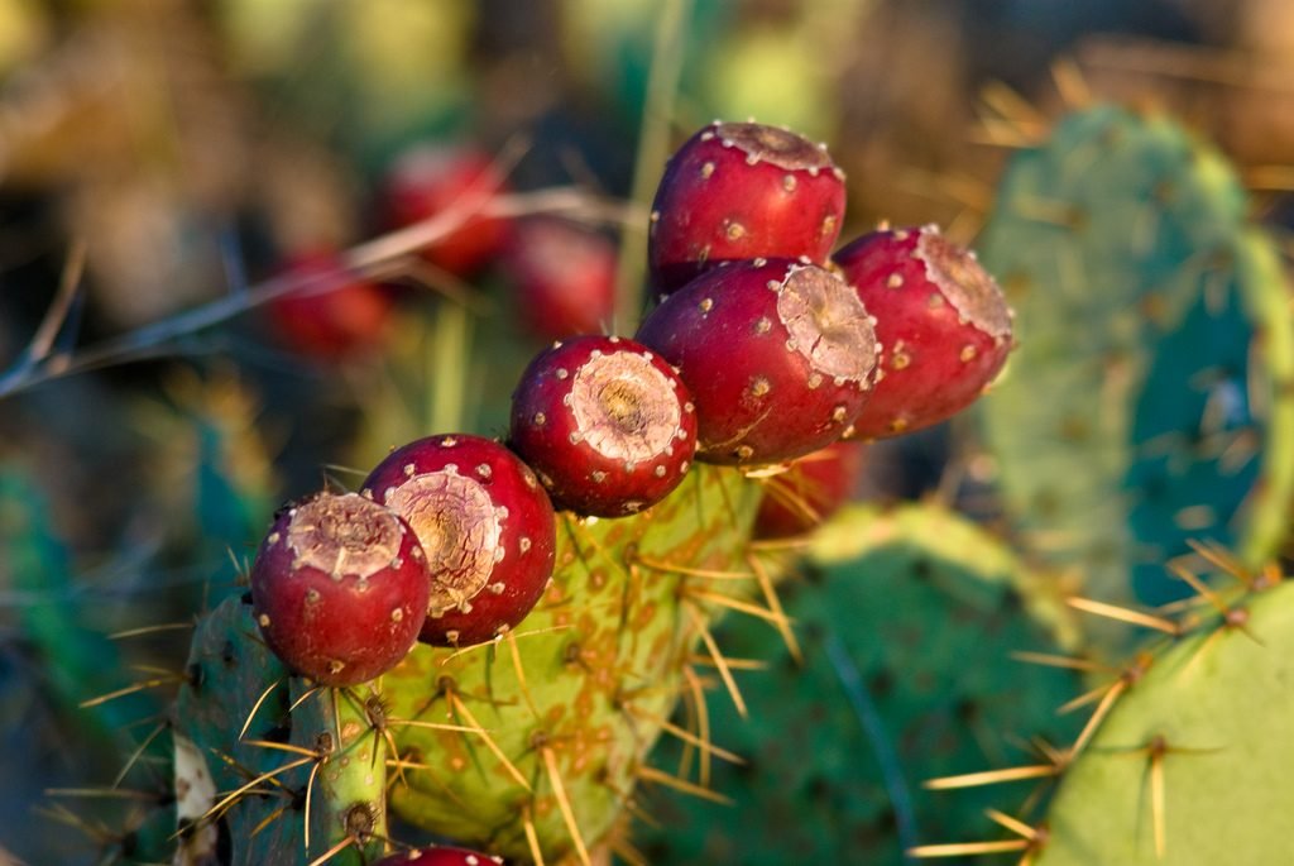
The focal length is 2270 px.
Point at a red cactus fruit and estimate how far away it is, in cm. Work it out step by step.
Position in the image: (766, 358)
Opposite edges: (647, 319), (867, 391)
Span in pixels = √((867 − 647)² + (391 − 319)²) = 231 px
Real span ≈ 4.5 cm
Depth = focal length × real span ÷ span in pixels = 2270 × 4.5 ÷ 231 = 44.2 cm
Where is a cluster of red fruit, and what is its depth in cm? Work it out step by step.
Position in the image: (645, 408)
Opposite edges: (267, 636), (934, 231)
Span in pixels = √((934 − 267)² + (636 − 231)²) = 780 px
Real span ≈ 15.0 cm
Depth = focal length × real span ÷ span in pixels = 2270 × 15.0 ÷ 780 = 43.7 cm
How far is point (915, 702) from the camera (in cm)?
61.0
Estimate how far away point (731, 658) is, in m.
0.622
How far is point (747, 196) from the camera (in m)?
0.463
